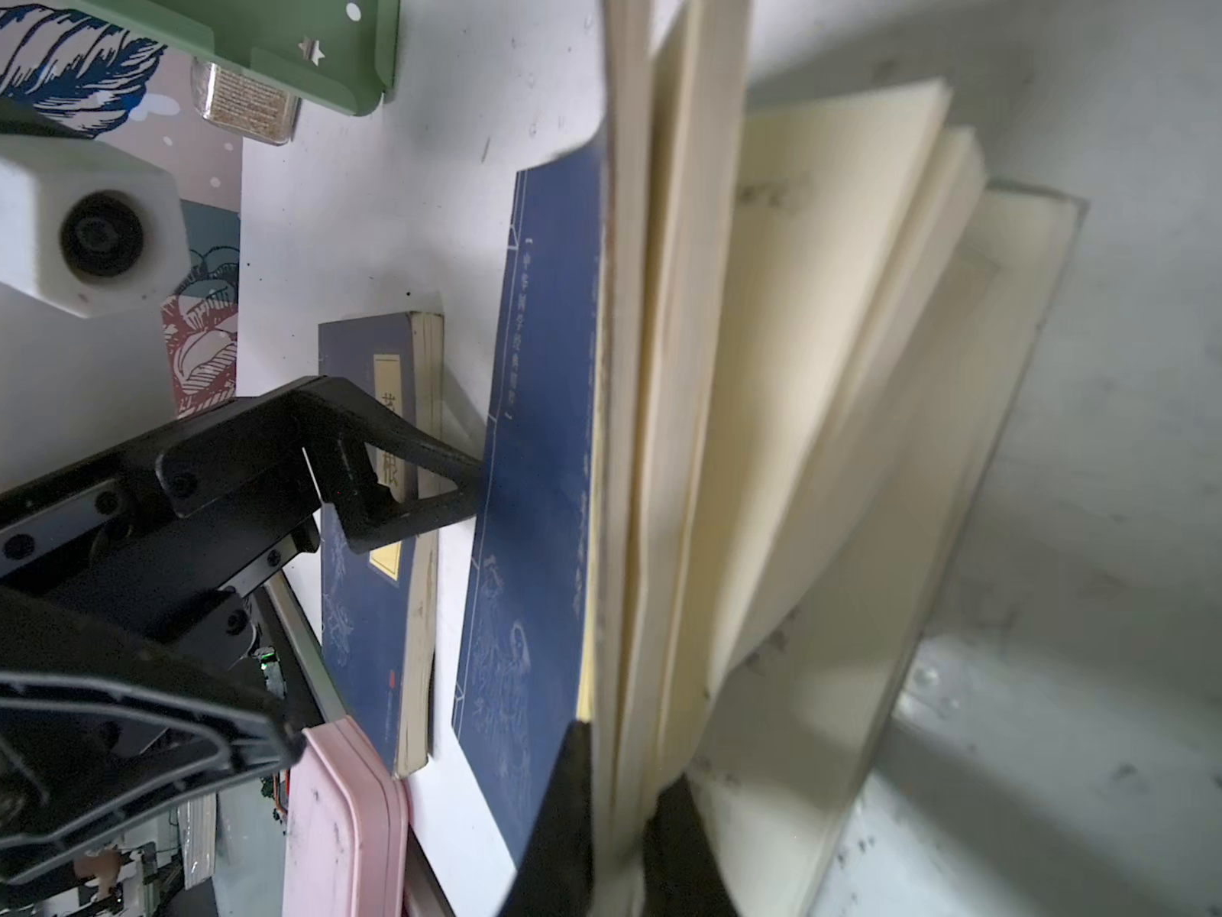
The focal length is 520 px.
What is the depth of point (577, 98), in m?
0.147
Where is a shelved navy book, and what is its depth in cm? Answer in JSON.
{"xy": [382, 351], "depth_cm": 22.3}
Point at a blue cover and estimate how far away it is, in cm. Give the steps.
Pixel: (529, 552)
Endpoints: (501, 833), (573, 152)
Size in pixels = sqrt((573 - 501)**2 + (833 - 152)**2) = 685 px
Physical size ~ 19.5 cm
Depth = focal length * physical size / size in pixels = 520 * 19.5 / 685 = 14.8 cm
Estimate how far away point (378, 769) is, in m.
0.254
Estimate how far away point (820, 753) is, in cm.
10.3
